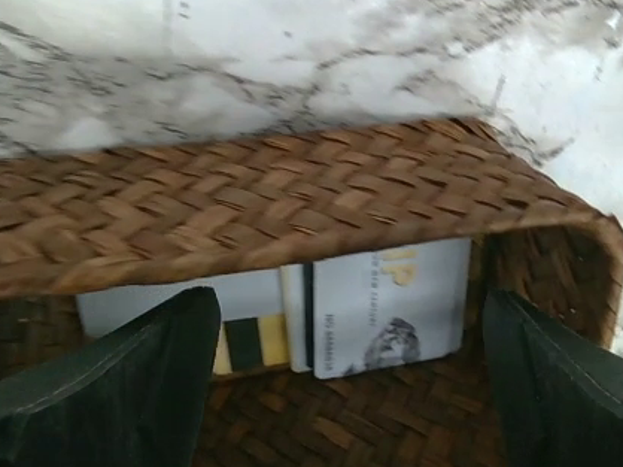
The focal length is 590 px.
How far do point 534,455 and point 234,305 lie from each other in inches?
5.03

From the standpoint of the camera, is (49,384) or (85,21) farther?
(85,21)

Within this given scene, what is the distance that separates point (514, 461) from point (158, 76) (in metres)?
0.143

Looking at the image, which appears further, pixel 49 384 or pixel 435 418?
pixel 435 418

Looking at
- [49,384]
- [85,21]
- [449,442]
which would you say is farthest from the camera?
[449,442]

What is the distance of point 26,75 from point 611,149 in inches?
7.97

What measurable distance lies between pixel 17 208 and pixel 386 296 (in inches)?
4.85

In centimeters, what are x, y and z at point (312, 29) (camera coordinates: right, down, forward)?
(0.1, -6.3, 18.0)

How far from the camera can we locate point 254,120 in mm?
189

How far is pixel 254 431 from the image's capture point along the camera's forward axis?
0.205m

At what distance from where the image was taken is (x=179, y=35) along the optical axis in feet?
0.574

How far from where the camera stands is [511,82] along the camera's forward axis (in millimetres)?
198

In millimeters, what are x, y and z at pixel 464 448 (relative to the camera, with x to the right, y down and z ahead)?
(50, 70, 187)

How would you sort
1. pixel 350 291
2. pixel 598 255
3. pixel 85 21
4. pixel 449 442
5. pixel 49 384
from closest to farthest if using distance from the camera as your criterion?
pixel 49 384
pixel 598 255
pixel 85 21
pixel 449 442
pixel 350 291

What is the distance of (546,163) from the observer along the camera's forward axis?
214mm

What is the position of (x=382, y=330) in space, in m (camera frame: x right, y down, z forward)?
(0.027, 0.037, 0.222)

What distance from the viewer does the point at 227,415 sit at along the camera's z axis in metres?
0.213

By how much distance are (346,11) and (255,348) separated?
12.4 cm

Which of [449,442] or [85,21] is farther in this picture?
[449,442]

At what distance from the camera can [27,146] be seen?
0.182 metres

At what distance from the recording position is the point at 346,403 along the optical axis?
0.212 m

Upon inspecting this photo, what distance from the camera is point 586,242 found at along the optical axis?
0.494 ft

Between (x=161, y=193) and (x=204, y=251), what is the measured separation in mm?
36
